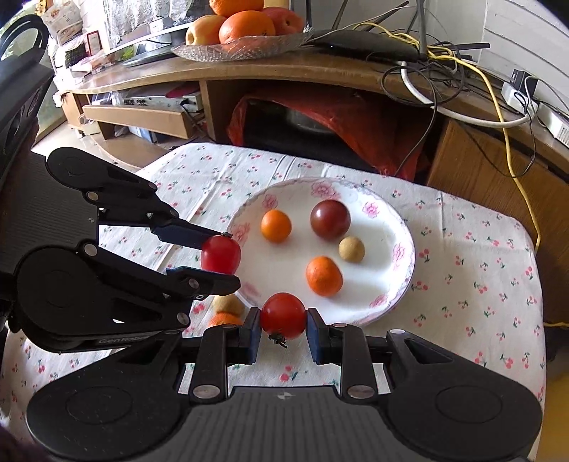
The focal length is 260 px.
camera depth of the wooden desk at (320,71): 11 inches.
point (175,340) distance from lens: 3 inches.
point (469,183) depth (from camera): 12 inches.
point (177,111) depth (from camera): 16 inches.
farther from viewpoint point (67,257) vs point (296,221): Point (296,221).
point (283,58) z distance from camera: 13 inches.
direct distance point (177,111)–the wooden desk at (320,71): 11 inches.
